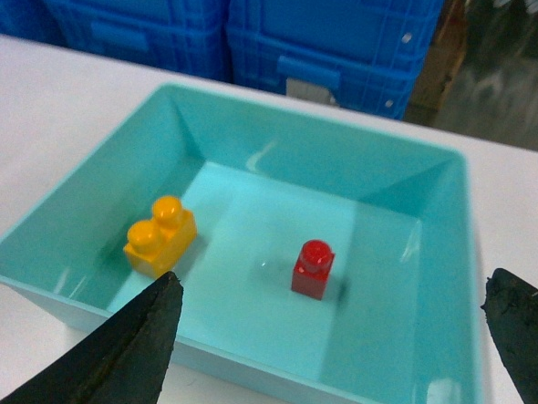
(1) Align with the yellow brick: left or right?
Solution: left
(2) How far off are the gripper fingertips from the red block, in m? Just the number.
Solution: 0.208
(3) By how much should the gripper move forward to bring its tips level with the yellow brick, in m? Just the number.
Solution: 0.172
